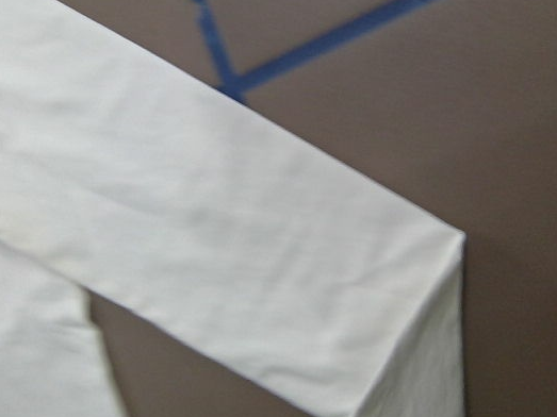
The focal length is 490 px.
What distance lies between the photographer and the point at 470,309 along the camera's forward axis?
260 mm

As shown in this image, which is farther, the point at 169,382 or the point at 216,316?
the point at 169,382

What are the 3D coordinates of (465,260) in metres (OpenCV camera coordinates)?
(0.100, 0.028, 0.259)

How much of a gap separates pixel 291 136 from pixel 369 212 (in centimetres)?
6.2

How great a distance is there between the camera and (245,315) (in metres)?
0.295

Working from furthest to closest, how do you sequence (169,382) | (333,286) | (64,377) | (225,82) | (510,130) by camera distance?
(64,377) > (169,382) > (225,82) > (333,286) > (510,130)

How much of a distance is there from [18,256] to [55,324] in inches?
2.12

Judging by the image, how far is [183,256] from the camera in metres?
0.306

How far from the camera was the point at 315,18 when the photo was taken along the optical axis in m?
0.274

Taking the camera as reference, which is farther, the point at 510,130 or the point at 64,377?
the point at 64,377

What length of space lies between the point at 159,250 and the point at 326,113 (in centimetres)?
13.4

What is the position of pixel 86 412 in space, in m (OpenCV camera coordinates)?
(-0.132, 0.141, 0.347)

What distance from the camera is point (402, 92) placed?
10.35 inches

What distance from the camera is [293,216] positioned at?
283mm

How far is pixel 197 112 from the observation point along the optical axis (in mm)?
295

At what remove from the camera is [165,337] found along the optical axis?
0.322 metres

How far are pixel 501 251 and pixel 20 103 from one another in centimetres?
30.8

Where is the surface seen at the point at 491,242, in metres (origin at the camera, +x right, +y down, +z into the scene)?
(0.112, 0.018, 0.253)

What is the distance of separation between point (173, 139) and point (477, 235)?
0.600ft

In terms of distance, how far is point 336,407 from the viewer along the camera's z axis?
10.84 inches

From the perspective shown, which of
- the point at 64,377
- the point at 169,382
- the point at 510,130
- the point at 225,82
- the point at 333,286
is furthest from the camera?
the point at 64,377

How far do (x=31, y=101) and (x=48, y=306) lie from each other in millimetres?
138
